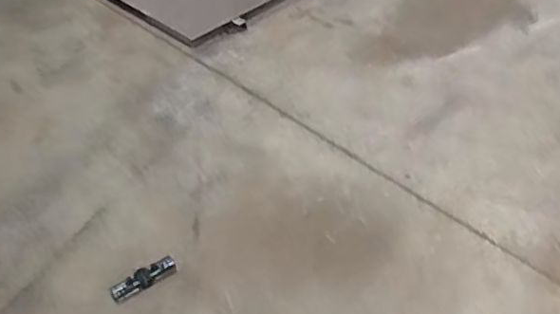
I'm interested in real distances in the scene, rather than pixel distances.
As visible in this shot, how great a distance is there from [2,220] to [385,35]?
4.449 ft

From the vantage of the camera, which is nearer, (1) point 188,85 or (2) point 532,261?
(2) point 532,261

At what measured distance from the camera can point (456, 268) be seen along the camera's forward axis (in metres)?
1.151

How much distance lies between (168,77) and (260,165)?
0.506m

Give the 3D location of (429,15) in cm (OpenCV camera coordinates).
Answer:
(53.8, -50.9, 209.1)

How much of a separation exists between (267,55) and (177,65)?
289 mm

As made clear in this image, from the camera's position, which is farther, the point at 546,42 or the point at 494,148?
the point at 546,42

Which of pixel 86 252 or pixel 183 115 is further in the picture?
pixel 183 115

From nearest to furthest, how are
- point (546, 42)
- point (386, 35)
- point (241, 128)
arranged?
point (241, 128) < point (546, 42) < point (386, 35)

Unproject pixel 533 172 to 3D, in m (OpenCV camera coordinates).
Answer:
(0.582, 0.035, 1.329)

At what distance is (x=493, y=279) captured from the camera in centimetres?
113.2

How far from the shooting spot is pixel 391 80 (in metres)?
1.688

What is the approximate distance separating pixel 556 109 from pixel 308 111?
0.647m

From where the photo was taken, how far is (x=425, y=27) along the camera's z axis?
2.078m

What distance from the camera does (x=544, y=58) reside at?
169.4cm

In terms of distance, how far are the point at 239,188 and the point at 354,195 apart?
0.905 ft

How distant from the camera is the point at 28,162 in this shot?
5.433 feet

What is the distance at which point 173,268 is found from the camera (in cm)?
119.1

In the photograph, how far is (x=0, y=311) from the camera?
119.8 cm

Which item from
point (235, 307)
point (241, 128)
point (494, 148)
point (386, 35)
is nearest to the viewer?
point (235, 307)

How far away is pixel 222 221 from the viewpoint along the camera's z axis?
1.286 meters

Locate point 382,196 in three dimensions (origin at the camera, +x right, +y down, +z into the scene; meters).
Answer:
(0.225, 0.088, 1.280)

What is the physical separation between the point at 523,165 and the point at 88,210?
104.3 centimetres
